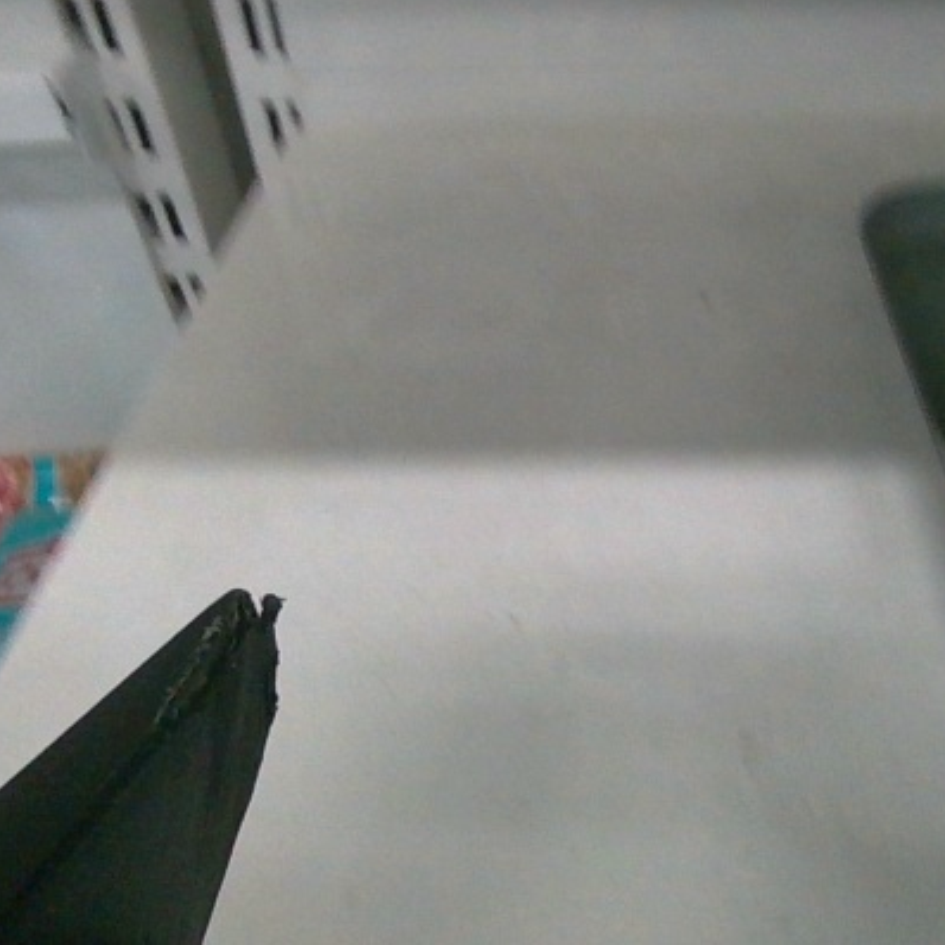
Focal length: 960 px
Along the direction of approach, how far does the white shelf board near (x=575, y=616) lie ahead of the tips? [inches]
Still 3.8 inches.

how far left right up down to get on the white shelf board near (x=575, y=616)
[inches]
Adjust 0.2 inches left and 3.7 inches down.

